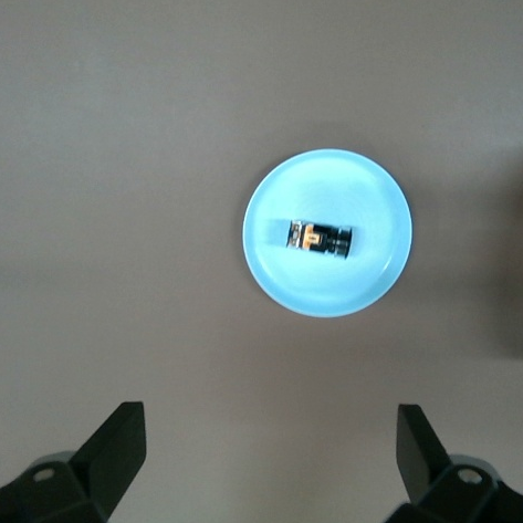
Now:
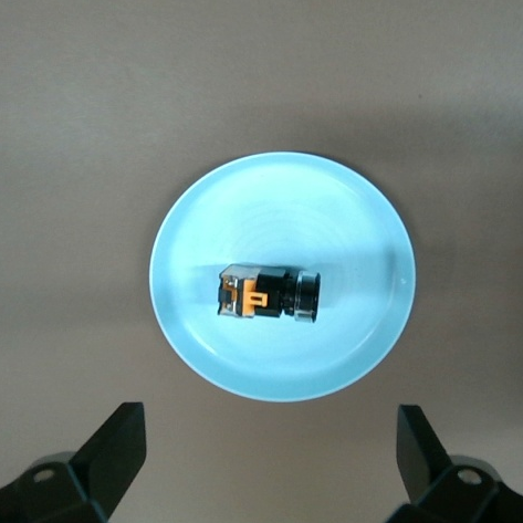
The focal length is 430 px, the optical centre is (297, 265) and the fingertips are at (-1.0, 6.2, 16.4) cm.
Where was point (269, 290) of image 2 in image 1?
[321, 233]
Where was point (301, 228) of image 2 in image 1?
[341, 201]
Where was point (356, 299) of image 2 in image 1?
[372, 251]
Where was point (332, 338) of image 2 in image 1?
[353, 277]
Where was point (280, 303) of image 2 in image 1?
[326, 243]
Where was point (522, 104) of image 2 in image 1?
[485, 138]
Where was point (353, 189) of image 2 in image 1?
[378, 179]
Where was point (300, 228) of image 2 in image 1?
[341, 201]
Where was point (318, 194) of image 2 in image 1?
[356, 180]
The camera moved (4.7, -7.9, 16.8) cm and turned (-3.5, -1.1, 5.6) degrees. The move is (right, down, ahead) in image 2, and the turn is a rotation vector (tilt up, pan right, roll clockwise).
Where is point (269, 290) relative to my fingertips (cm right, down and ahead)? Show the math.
Match in image 1: (321, 233)
Lens distortion: small
Without the rotation = (321, 233) rotated by (3.5, 1.1, -5.6) degrees = (325, 204)
Shift in y = 204 - 290 = -86 px
Pixels from centre = 204 - 265 = -61 px
Depth = (focal length * move down - pixels from centre * move ahead) / shift = (430 * (-7.9) - (-61) * 16.8) / (-86) = (-3397 - (-1024.8)) / (-86) = -2372.2 / (-86) = 27.6 cm
Right of the camera = (x - centre x) * depth / focal length = (269 - 297) * 27.6 / 430 = -1.8 cm
Down from the camera = (y - centre y) * depth / focal length = (290 - 265) * 27.6 / 430 = 1.6 cm
From the fingertips = (right, down, depth) - fingertips = (-1.8, 1.6, 27.6) - (-1.0, 6.2, 16.4) = (-0.8, -4.6, 11.2) cm
Between the fingers? no
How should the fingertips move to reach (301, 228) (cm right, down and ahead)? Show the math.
Match in image 1: (341, 201)
Lens distortion: small
Without the rotation = (341, 201) rotated by (3.5, 1.1, -5.6) degrees = (342, 169)
Shift in y = 169 - 228 = -59 px
Pixels from centre = 169 - 265 = -96 px
Depth = (focal length * move down - pixels from centre * move ahead) / shift = (430 * (-7.9) - (-96) * 16.8) / (-59) = (-3397 - (-1612.8)) / (-59) = -1784.2 / (-59) = 30.2 cm
Right of the camera = (x - centre x) * depth / focal length = (301 - 297) * 30.2 / 430 = 0.3 cm
Down from the camera = (y - centre y) * depth / focal length = (228 - 265) * 30.2 / 430 = -2.6 cm
From the fingertips = (right, down, depth) - fingertips = (0.3, -2.6, 30.2) - (-1.0, 6.2, 16.4) = (1.3, -8.8, 13.8) cm
Between the fingers? no
